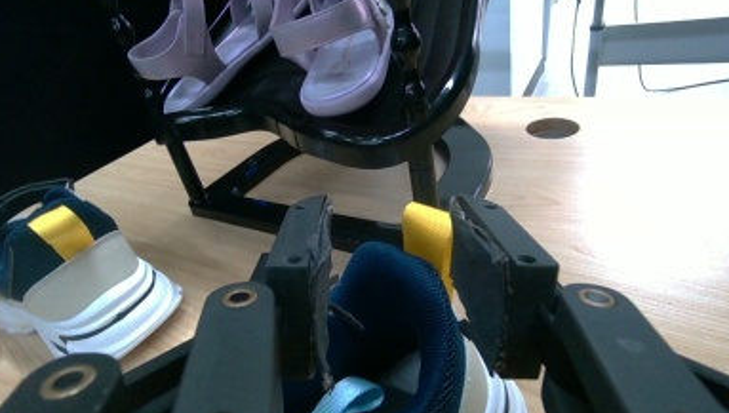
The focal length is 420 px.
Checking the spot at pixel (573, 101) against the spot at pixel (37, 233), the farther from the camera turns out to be the spot at pixel (573, 101).
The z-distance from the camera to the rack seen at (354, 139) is 23.9 centimeters.
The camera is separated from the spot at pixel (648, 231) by 27.7 centimeters.
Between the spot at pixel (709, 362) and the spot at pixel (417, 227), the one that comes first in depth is the spot at pixel (417, 227).
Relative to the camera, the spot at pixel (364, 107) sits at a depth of 24.6 centimeters.
